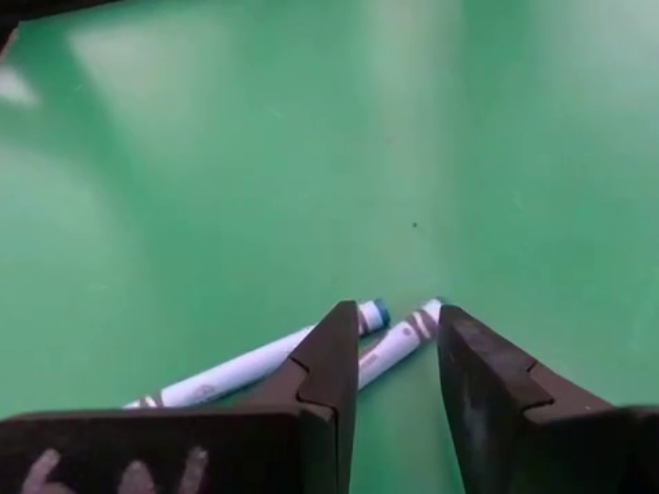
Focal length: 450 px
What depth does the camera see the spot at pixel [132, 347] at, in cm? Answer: 14.6 centimeters
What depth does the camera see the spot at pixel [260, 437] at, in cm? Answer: 3.7 centimeters
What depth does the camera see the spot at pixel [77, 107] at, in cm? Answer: 23.9 centimeters
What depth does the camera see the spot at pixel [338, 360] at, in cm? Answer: 7.6 centimeters
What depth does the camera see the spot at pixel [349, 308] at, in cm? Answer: 10.0 centimeters
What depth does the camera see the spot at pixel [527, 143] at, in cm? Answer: 16.9 centimeters
